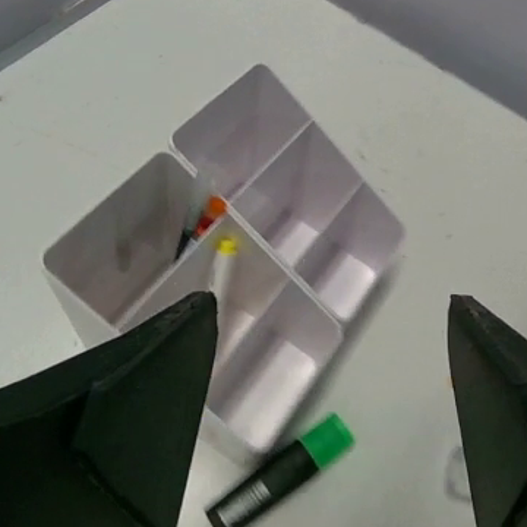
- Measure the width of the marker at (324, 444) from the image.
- ~2.6 cm
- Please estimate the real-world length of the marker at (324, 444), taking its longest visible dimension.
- ~10.5 cm
